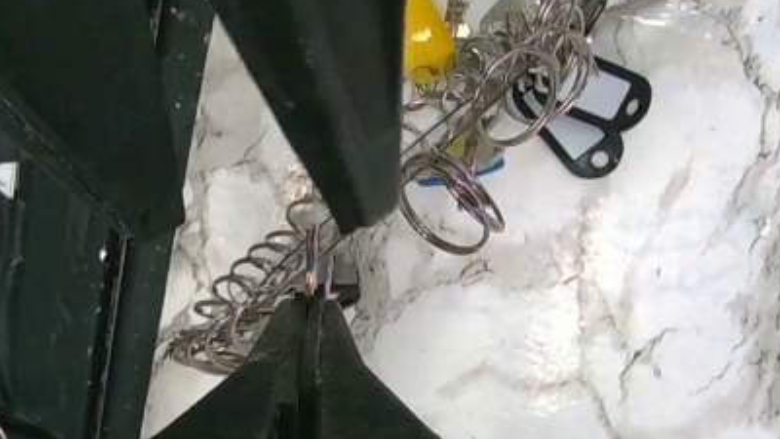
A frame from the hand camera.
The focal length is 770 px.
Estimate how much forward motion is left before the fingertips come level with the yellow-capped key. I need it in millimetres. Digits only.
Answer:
140
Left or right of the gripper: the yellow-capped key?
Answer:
right
